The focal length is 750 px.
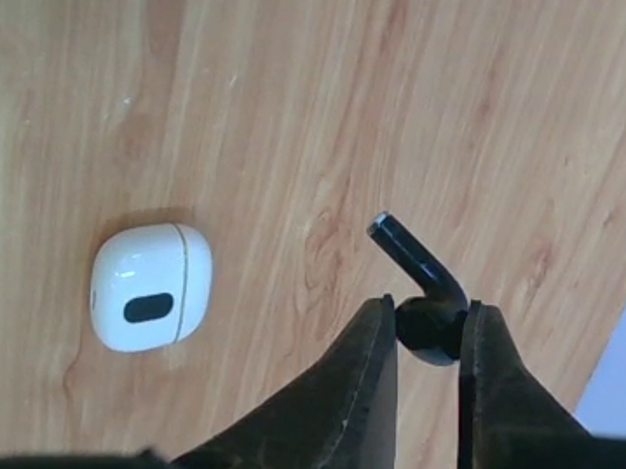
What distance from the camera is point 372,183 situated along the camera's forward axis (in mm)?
366

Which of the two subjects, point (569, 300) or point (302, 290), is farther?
point (569, 300)

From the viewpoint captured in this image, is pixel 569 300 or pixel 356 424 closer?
pixel 356 424

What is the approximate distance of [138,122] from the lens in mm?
286

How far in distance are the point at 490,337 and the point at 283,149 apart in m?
0.22

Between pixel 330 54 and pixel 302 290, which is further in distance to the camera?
pixel 302 290

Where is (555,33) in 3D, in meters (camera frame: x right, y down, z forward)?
(0.128, -0.106, 0.380)

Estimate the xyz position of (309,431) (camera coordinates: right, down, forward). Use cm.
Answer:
(0.0, 2.2, 8.4)

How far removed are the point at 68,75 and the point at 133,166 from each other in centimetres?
4.3

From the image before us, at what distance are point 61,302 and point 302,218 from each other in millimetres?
107

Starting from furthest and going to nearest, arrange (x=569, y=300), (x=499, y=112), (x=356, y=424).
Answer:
(x=569, y=300) > (x=499, y=112) > (x=356, y=424)

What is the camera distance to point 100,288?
29.7 cm

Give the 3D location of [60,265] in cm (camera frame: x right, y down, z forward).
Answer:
(-9.2, 1.2, 30.1)

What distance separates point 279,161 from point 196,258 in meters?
0.06

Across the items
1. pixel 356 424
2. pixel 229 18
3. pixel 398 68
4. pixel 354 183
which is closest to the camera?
pixel 356 424

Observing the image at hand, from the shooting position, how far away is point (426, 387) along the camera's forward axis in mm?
495

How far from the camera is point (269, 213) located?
13.47 inches

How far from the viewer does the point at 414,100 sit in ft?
1.15

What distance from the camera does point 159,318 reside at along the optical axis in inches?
12.14

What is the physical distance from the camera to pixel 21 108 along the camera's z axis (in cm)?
26.2

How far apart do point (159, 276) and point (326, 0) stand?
12.5 centimetres

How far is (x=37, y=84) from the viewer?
0.852 ft

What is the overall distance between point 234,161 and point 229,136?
0.01 metres
